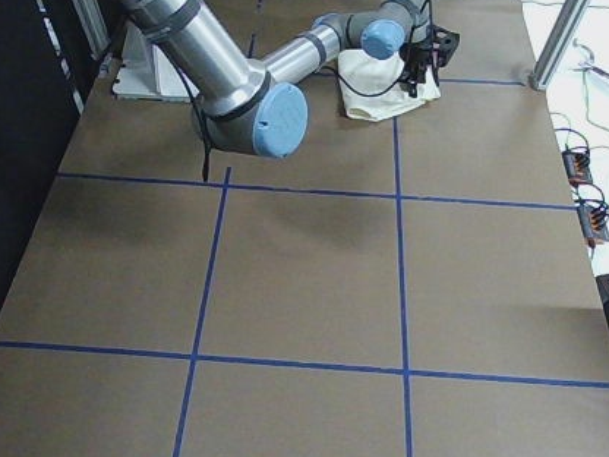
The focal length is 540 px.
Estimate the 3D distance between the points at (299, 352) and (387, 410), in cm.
18.9
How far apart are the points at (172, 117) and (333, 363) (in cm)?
73.7
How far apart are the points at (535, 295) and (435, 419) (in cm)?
33.6
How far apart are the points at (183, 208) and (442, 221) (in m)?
0.578
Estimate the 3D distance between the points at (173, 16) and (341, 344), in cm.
65.8
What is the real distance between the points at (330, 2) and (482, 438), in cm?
127.3
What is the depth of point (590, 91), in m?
1.581
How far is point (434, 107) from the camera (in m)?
1.398
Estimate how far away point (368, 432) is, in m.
0.941
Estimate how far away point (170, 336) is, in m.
1.040
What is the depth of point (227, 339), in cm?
103.9
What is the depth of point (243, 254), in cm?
114.8
